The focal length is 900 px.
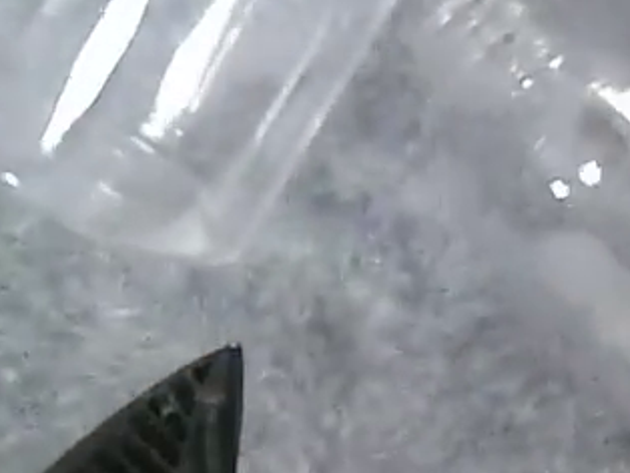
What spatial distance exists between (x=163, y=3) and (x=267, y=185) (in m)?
0.03

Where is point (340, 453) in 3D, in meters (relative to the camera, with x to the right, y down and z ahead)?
(0.004, 0.038, 0.160)

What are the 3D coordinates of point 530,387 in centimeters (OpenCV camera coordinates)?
(3.8, 2.7, 15.9)

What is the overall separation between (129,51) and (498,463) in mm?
97

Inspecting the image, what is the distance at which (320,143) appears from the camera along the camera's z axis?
13.7 centimetres

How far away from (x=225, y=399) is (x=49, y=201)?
1.63 inches

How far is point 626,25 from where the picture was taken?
0.14 meters

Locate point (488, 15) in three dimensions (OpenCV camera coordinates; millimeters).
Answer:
(26, -33, 133)

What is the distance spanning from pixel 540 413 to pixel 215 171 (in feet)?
0.24

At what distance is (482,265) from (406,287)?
13 mm

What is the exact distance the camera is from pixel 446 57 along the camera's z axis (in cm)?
13.5

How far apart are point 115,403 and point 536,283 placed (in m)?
0.07

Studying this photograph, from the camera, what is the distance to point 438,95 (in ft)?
0.45

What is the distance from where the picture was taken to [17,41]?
0.417 ft

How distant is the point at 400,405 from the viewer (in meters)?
0.16

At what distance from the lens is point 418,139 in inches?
5.47

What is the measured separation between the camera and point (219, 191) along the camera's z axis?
0.455ft

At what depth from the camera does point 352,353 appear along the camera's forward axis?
0.15m
